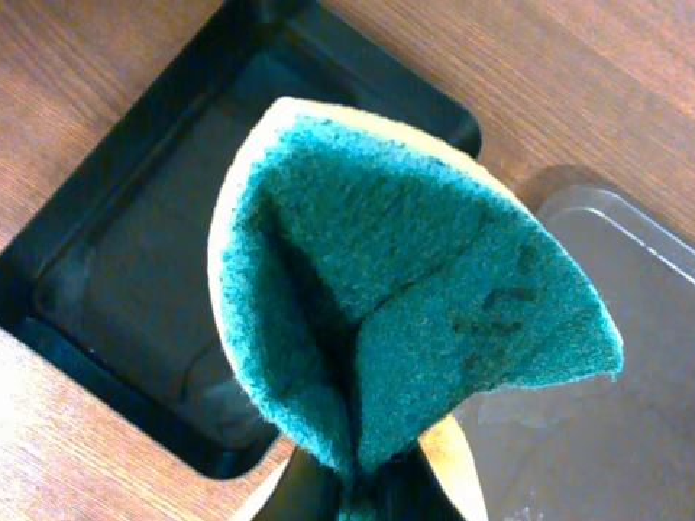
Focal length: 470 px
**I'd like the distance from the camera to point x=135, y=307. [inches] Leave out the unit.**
12.0

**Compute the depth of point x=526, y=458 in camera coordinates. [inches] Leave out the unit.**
12.3

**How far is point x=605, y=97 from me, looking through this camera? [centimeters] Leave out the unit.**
35.8

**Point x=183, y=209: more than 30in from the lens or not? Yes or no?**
no

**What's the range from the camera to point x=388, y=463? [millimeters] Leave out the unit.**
70

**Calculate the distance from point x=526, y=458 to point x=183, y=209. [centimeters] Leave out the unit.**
28.5

